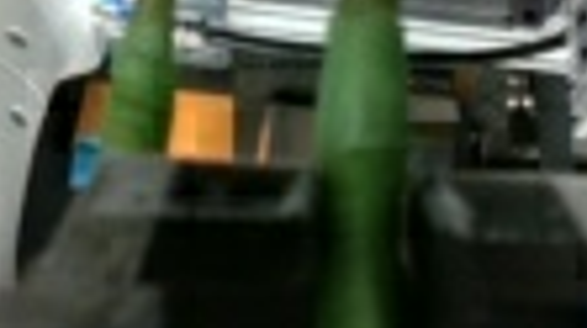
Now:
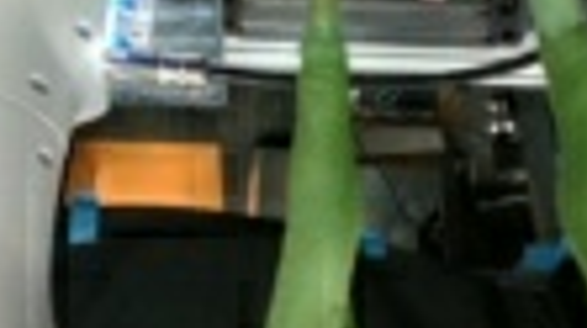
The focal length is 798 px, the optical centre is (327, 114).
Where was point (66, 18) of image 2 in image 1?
out of view
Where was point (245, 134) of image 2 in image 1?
[260, 89]
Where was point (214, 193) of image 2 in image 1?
[224, 145]
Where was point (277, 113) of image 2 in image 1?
[293, 71]
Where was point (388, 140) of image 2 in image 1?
hidden
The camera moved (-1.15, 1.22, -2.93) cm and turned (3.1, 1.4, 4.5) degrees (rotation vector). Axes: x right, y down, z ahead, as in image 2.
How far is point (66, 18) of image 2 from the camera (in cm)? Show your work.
Same point in image 1: out of view, so can't triangulate
Estimated depth ≈ 43.0 cm
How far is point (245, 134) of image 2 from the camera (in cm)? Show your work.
Same point in image 1: (260, 89)
Lens distortion: small
Without the rotation = (260, 89) rotated by (-3.1, -1.4, -4.5) degrees = (240, 138)
Shift in x = 240 - 245 = -5 px, too small to triangulate
Estimated depth ≈ 221.8 cm
